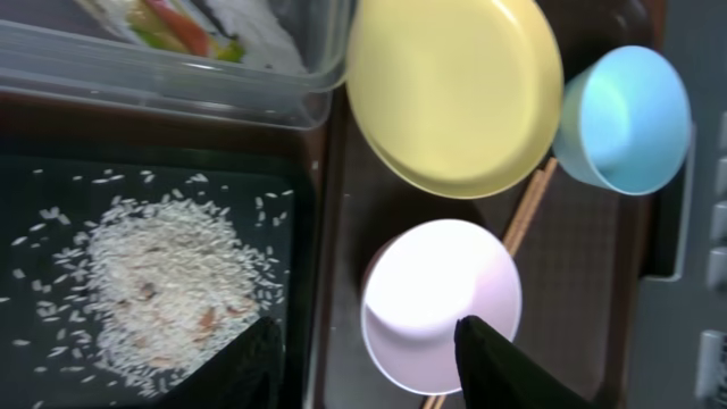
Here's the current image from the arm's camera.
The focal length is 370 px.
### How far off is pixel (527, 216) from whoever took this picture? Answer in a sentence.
That's 316mm.

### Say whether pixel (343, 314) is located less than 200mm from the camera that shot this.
no

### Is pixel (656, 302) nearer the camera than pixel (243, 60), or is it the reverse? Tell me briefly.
Pixel (243, 60).

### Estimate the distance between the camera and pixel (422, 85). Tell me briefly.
289mm, roughly.

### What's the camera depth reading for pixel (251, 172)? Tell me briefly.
254mm from the camera.

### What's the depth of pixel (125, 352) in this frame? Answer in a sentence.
It's roughly 235mm from the lens.

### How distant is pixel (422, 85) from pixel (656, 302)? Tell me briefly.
Estimated: 302mm.

